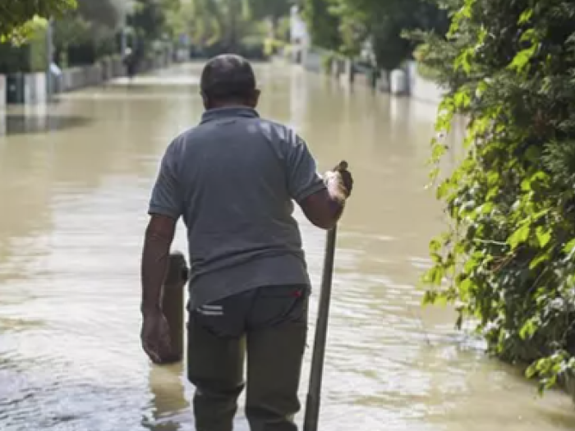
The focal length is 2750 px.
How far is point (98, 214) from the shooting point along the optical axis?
27708mm

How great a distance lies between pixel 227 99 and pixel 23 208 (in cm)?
1986

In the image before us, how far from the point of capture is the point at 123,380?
14430 millimetres

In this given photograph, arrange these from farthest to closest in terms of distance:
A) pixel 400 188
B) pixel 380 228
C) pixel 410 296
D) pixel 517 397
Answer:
pixel 400 188, pixel 380 228, pixel 410 296, pixel 517 397

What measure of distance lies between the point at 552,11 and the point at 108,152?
30.8m

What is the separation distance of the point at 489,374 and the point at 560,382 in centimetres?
64

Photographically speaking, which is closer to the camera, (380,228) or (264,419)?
(264,419)

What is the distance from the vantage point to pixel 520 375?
14.6 m

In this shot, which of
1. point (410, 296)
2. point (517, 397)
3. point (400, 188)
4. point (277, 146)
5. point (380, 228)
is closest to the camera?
point (277, 146)

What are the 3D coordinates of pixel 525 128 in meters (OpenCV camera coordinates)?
(1.14, -0.42, 13.27)

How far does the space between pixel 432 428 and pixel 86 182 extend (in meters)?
21.5

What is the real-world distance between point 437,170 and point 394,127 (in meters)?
41.2

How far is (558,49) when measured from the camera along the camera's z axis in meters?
12.8

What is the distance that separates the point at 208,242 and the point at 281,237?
240mm

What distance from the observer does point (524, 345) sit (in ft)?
46.6

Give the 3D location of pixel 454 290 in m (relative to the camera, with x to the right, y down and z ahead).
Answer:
(0.96, 0.43, 15.85)

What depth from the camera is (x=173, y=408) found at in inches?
523

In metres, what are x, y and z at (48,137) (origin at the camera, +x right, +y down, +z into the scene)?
(-4.28, -1.40, 49.13)

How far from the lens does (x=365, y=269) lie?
71.1ft

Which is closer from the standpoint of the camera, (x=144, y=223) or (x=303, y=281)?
(x=303, y=281)

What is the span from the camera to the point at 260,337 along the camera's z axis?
905 cm

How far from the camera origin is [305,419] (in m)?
10.1
